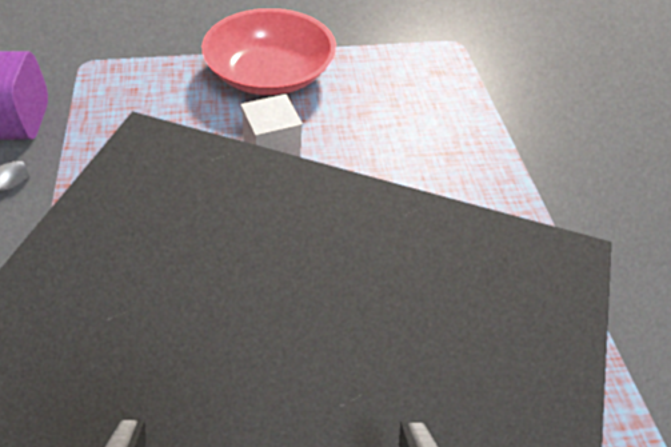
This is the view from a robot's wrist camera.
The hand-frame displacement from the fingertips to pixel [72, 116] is 12cm to the left, 8cm up and 20cm forward.
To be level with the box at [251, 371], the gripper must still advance 4cm.
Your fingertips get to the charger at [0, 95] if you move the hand 14cm to the left, 9cm up and 16cm forward.
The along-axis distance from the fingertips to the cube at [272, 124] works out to 16cm.
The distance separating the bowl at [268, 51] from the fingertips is 27cm.
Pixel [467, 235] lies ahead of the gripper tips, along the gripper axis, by 10cm.
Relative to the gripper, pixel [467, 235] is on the right.
